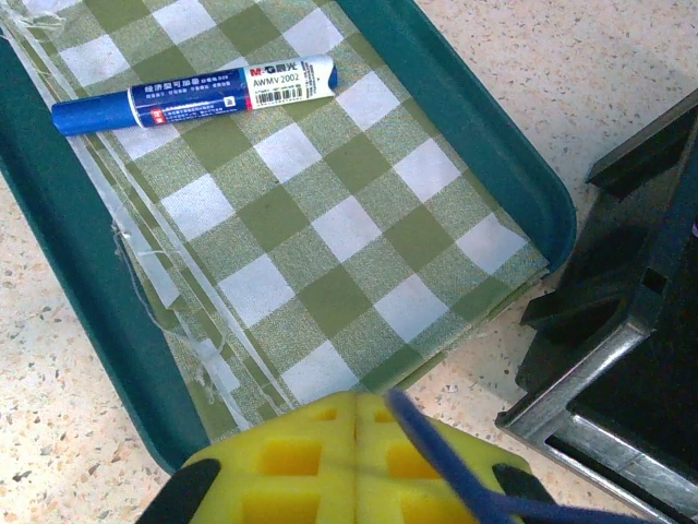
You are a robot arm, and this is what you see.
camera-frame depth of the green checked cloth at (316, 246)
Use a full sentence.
From the lens, the green checked cloth at (316, 246) is about 19.5 cm away.
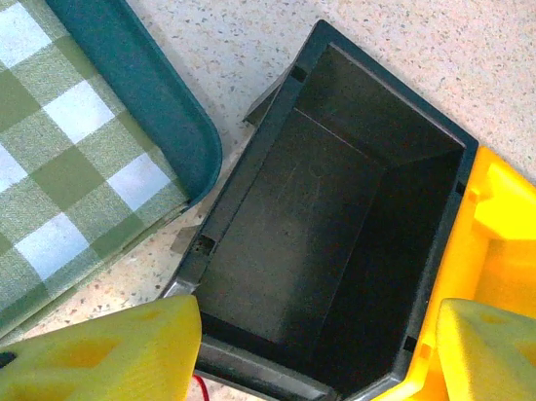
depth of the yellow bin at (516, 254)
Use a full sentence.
From the lens, the yellow bin at (516, 254) is about 29.4 cm away.
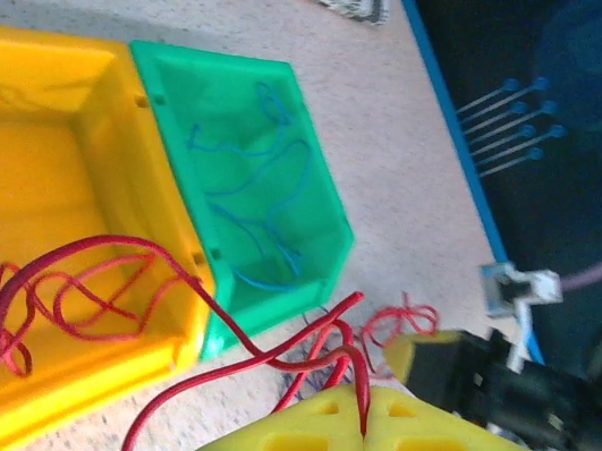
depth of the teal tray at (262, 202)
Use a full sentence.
From the lens, the teal tray at (262, 202) is about 36.1 cm away.
